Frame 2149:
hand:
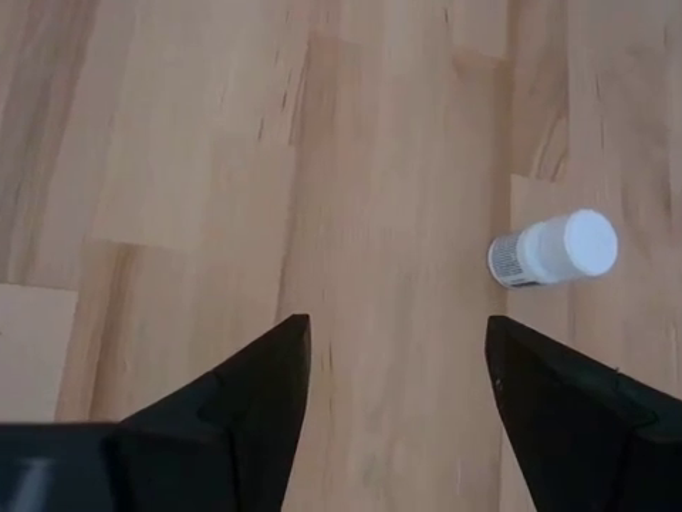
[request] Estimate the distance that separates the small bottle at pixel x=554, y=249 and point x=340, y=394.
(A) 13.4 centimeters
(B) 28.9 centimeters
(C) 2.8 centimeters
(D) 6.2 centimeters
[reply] A
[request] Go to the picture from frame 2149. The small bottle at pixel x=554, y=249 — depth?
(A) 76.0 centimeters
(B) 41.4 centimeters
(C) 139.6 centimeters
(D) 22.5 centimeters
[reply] D
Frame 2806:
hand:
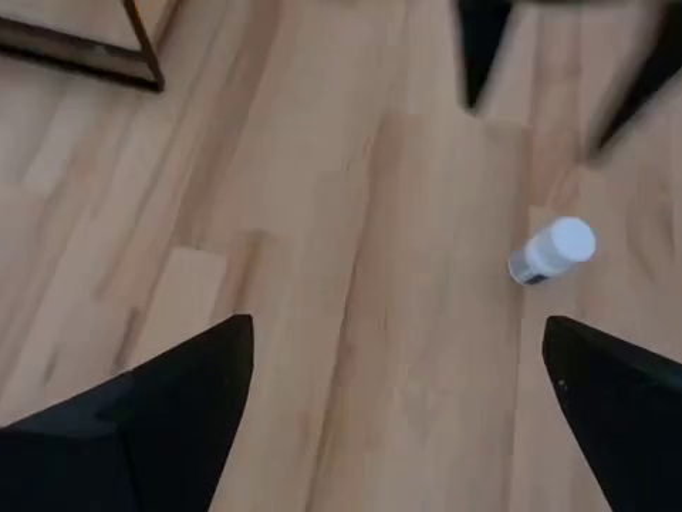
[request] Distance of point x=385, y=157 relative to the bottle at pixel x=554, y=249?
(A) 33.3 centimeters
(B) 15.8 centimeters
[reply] B
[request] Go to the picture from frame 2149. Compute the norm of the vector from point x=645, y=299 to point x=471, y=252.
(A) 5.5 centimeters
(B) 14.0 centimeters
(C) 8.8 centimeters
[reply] B
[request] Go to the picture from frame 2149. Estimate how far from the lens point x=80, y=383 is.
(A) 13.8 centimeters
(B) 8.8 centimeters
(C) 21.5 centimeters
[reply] C
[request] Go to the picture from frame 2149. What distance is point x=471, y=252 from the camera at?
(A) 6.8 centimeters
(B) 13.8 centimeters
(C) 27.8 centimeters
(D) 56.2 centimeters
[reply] C
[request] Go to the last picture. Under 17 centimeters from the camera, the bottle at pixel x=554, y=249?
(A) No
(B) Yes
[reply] A
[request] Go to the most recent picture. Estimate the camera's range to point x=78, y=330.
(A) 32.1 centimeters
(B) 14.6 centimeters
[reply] A
